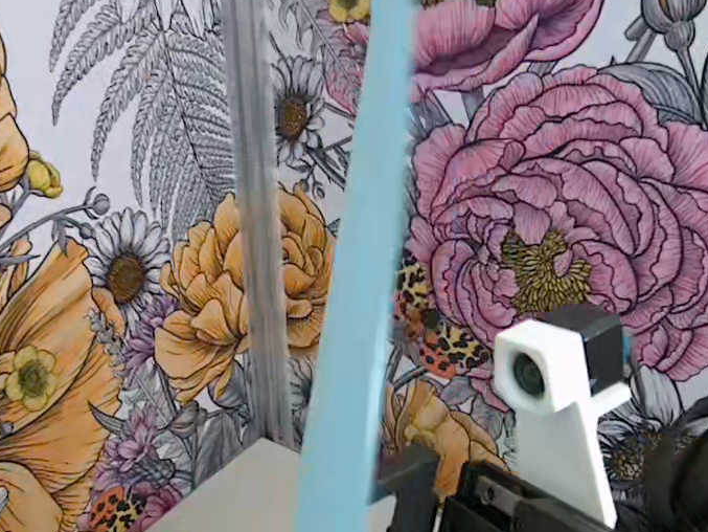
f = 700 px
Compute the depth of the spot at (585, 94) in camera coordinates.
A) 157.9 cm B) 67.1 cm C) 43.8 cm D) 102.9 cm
B) 67.1 cm
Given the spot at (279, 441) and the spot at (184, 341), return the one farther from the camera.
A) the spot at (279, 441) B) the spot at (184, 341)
A) the spot at (279, 441)
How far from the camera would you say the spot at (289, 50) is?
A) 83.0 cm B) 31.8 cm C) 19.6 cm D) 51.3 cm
A) 83.0 cm
